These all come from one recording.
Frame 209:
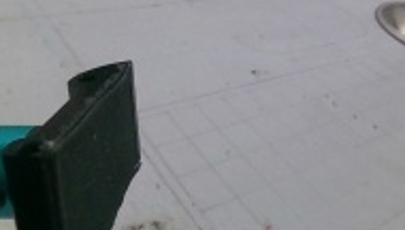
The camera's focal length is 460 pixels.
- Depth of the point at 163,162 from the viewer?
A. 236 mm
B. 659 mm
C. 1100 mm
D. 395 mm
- A
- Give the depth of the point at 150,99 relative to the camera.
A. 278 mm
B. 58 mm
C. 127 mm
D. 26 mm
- A
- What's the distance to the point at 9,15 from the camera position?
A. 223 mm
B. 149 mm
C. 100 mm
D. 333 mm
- D
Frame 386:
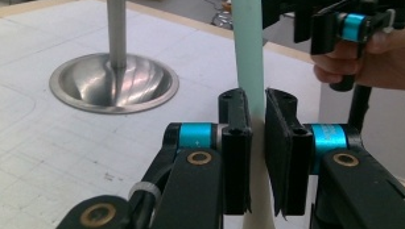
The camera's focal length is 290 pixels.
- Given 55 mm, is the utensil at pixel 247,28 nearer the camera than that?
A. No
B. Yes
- A
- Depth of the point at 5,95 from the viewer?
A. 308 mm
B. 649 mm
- A
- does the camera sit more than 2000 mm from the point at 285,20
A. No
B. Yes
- B
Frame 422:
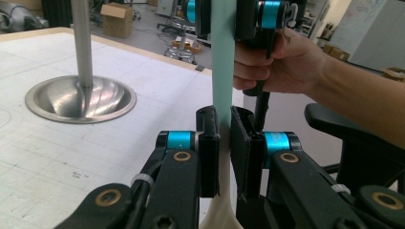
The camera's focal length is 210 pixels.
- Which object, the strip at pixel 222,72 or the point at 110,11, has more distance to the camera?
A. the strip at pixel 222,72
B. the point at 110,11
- B
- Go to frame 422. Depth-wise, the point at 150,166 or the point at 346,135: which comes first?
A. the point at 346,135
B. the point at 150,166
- B
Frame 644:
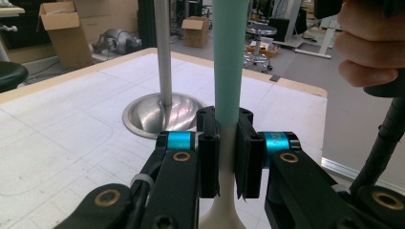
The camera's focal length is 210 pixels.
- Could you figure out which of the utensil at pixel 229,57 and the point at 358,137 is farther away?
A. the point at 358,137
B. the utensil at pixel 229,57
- A
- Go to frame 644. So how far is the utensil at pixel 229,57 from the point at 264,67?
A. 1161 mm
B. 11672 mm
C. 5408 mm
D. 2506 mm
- D
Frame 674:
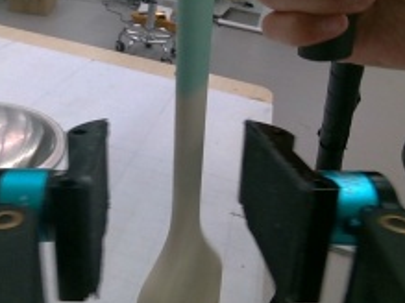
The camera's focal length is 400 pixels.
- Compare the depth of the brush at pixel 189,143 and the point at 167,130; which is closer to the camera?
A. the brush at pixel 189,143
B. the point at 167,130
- A
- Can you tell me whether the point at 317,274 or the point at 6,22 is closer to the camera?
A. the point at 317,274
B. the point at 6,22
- A
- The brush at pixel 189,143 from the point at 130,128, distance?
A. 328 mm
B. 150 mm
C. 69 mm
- A
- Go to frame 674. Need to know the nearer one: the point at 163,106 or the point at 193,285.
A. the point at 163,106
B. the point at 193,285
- B
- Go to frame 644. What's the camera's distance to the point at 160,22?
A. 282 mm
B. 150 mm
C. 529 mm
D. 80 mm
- A
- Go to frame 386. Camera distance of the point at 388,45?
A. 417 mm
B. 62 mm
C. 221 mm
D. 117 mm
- C
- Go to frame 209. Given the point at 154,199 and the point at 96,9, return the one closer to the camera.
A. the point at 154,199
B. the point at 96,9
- A
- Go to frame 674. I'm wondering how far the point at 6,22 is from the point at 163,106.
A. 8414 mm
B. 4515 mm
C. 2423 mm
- C
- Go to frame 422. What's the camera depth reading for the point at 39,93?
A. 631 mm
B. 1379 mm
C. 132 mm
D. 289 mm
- D
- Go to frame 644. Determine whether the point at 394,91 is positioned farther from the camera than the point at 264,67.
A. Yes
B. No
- B
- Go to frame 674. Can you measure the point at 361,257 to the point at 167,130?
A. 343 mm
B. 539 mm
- A
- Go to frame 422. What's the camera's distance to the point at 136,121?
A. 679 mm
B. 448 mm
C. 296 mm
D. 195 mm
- C
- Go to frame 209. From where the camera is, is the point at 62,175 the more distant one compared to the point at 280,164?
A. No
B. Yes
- A
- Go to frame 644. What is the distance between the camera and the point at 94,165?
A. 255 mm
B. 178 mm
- A
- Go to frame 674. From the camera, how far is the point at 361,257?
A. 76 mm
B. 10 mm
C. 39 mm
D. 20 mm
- A
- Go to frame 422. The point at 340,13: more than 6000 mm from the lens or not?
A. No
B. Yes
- A
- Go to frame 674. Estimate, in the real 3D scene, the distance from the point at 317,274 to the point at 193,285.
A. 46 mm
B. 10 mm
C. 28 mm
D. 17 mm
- C
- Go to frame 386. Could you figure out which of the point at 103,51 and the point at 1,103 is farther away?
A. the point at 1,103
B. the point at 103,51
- B
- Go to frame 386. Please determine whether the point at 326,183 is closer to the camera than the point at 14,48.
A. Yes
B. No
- A
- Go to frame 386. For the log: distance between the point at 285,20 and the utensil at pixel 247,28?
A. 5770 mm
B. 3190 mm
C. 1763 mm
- B
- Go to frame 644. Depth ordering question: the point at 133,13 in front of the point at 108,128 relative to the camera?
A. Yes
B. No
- B
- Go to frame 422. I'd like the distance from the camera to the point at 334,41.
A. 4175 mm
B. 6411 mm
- A
